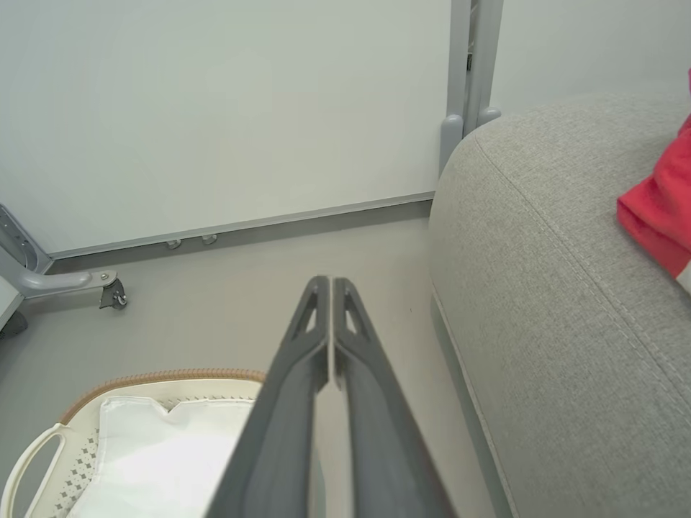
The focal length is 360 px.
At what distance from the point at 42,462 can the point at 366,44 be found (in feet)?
2.775

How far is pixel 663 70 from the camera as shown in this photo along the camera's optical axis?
25.49 inches

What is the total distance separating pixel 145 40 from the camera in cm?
53.1

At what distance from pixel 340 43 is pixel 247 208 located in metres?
0.370

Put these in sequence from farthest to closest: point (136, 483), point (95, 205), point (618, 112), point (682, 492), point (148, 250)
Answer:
point (148, 250) → point (95, 205) → point (136, 483) → point (618, 112) → point (682, 492)

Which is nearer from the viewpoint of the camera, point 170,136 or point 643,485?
point 643,485

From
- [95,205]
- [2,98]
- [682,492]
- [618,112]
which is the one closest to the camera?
[682,492]

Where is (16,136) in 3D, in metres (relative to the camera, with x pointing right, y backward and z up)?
(-0.621, -0.604, 0.233)

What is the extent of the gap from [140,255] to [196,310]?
0.295 meters

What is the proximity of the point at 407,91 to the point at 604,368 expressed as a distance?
21.75 inches

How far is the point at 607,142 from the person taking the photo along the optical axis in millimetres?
308

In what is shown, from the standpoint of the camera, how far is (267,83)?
59.8cm

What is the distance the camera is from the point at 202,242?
0.874 m

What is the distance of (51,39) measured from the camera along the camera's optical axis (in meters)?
0.510

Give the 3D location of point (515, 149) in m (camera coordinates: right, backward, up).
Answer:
(0.164, -0.355, 0.107)

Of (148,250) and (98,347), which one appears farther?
(148,250)

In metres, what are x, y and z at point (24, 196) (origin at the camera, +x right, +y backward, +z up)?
(-0.683, -0.687, 0.133)

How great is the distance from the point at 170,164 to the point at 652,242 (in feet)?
2.363

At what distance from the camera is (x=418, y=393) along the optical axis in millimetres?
531

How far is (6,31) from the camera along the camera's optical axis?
494 mm

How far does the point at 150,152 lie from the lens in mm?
653

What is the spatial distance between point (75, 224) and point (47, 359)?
294 mm
